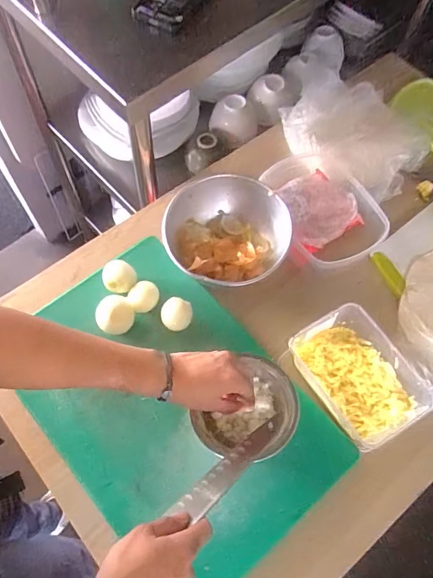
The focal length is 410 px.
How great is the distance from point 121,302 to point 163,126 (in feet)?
1.810

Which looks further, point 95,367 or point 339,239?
point 339,239

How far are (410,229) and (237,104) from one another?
0.545 meters

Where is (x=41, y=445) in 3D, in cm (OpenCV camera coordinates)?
(-23.6, 21.1, 51.5)

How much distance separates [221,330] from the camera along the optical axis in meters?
0.607

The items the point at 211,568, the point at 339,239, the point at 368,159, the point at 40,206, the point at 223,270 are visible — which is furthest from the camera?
the point at 40,206

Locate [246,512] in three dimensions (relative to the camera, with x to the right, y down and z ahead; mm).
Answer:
(38, 276, 468)

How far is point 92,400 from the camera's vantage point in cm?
51.9

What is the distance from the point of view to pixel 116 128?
95.1 cm

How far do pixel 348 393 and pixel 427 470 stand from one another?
14.7 cm

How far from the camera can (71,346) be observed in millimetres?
384

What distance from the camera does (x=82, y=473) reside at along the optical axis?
47.8 cm

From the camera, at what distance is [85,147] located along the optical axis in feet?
3.497

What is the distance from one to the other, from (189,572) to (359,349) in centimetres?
37.2

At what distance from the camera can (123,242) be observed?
684 mm

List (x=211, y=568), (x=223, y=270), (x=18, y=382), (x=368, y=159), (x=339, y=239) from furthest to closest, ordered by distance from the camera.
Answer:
(x=368, y=159), (x=339, y=239), (x=223, y=270), (x=211, y=568), (x=18, y=382)

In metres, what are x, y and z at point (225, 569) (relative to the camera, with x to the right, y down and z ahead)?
(0.011, 0.329, 0.436)

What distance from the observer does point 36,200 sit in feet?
4.502

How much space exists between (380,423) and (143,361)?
0.327 metres

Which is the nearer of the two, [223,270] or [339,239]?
[223,270]

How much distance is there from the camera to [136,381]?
0.407 m

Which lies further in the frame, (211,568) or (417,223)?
(417,223)

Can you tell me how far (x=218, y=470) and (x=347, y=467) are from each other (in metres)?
0.187
